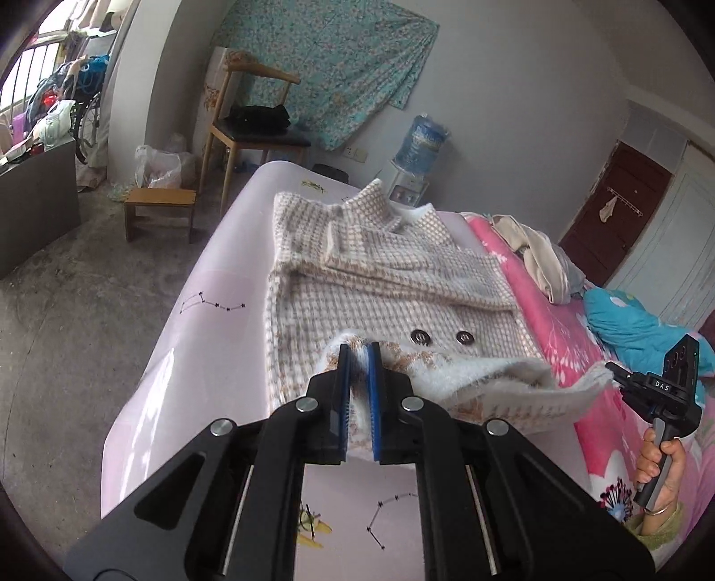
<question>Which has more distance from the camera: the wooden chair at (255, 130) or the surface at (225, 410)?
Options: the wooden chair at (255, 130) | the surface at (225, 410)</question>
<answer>the wooden chair at (255, 130)</answer>
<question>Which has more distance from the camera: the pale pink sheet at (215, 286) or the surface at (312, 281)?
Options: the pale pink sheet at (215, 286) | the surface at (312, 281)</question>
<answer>the surface at (312, 281)</answer>
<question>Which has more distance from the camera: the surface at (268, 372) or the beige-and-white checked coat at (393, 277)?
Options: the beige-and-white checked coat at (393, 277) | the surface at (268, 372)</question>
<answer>the beige-and-white checked coat at (393, 277)</answer>
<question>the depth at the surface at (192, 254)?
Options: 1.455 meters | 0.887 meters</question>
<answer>0.887 meters</answer>
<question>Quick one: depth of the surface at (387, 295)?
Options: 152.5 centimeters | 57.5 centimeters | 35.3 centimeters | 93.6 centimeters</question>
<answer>35.3 centimeters</answer>
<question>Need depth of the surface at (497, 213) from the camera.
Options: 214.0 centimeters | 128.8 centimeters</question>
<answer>214.0 centimeters</answer>
